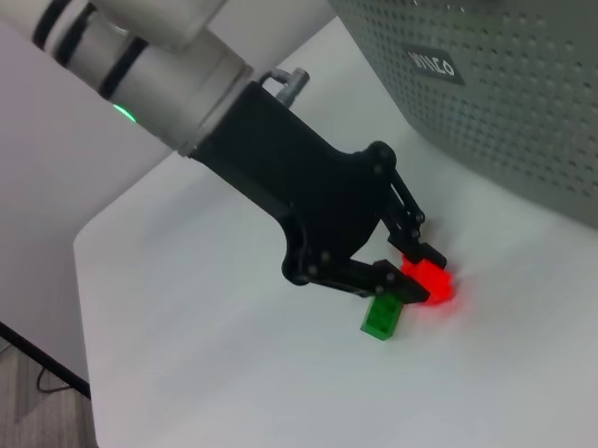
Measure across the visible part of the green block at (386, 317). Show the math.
Physical size ~ 1.8 cm
Edges: (368, 310), (397, 322)
Size in the image = sqrt((397 - 368)**2 + (322 - 310)**2) = 31 px
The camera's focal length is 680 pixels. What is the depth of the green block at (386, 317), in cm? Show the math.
Depth = focal length * physical size / size in the image = 680 * 1.8 / 31 = 39.5 cm
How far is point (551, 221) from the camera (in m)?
0.389
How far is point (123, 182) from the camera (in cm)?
79.5
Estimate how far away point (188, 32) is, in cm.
27.7
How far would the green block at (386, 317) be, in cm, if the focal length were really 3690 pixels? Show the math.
Depth = focal length * physical size / size in the image = 3690 * 1.8 / 31 = 214.3 cm
